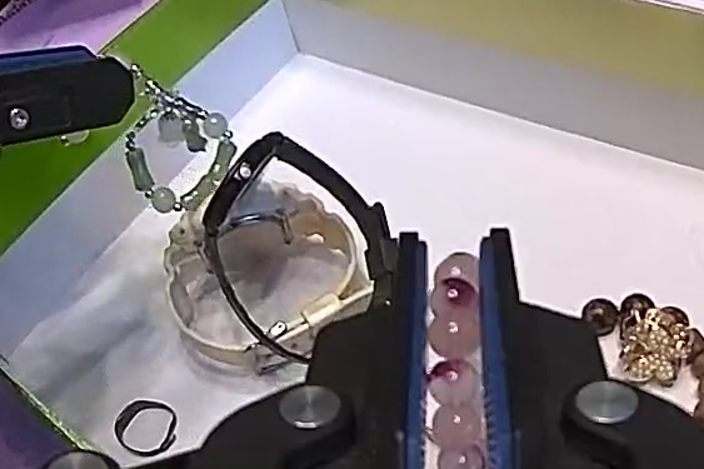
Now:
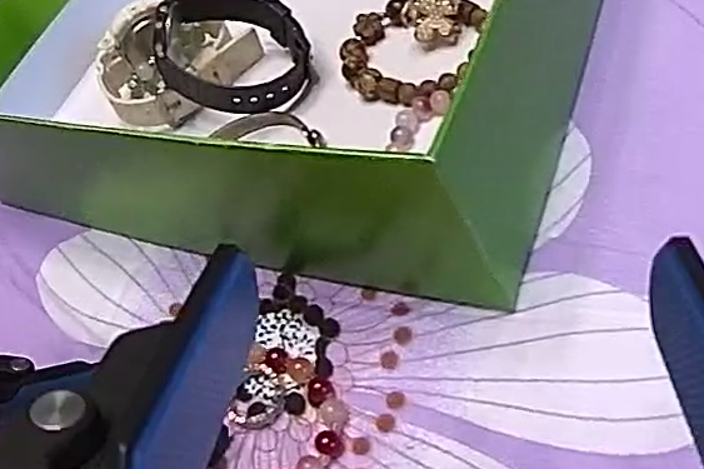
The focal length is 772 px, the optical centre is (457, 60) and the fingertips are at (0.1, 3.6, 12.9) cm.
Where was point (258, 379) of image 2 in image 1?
out of view
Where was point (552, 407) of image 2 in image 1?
out of view
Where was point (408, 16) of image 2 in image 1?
[618, 338]
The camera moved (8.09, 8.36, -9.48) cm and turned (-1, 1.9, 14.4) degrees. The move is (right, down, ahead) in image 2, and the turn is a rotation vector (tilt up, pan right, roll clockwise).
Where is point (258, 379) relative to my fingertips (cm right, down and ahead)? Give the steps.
Same point in image 1: out of view, so can't triangulate
Estimated depth ≈ 22.9 cm
Right of the camera ≈ -6.4 cm
Down from the camera ≈ 10.4 cm
Offset = (right, down, depth) - fingertips = (-6.4, 10.4, 22.9) - (0.1, 3.6, 12.9) = (-6.5, 6.8, 10.0) cm
Between the fingers? no
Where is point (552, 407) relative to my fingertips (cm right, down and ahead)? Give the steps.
Same point in image 1: out of view, so can't triangulate
Estimated depth ≈ 19.6 cm
Right of the camera ≈ 2.6 cm
Down from the camera ≈ 9.6 cm
Offset = (right, down, depth) - fingertips = (2.6, 9.6, 19.6) - (0.1, 3.6, 12.9) = (2.5, 6.0, 6.7) cm
Between the fingers? no
